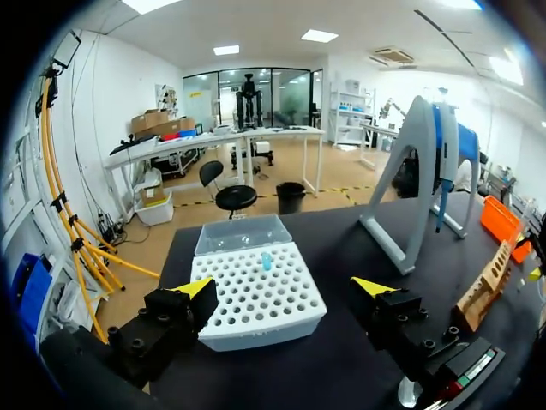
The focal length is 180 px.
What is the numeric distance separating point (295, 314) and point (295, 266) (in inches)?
2.33

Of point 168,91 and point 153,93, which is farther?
point 168,91

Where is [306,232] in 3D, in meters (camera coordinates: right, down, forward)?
(0.063, 0.053, 0.338)

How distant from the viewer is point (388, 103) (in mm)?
2013

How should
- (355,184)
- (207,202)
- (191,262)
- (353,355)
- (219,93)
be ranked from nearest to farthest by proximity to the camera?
1. (353,355)
2. (191,262)
3. (207,202)
4. (355,184)
5. (219,93)

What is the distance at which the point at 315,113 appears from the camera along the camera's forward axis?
17.064 feet

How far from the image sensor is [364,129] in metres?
3.029

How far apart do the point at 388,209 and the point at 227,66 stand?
19.103 feet

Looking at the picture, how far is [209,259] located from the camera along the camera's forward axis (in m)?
0.200

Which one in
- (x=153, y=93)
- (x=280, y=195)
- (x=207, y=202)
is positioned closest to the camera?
(x=280, y=195)

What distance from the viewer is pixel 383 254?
0.277 metres

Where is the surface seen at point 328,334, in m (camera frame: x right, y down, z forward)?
(0.066, 0.155, 0.172)

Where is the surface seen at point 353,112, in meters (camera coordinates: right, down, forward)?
(1.990, -2.357, 3.850)

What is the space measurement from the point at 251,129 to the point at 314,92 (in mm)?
4550

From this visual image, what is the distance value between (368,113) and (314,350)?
5.232 meters

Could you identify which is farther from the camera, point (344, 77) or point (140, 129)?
point (344, 77)

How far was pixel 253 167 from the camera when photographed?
286.9cm

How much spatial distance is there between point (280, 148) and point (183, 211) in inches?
107.29

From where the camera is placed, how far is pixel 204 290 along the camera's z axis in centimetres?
8.8

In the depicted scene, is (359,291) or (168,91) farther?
(168,91)

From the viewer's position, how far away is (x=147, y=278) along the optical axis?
1048 millimetres

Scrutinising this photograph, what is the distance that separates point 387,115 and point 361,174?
3.760 ft

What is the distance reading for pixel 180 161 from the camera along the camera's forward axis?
2.563m
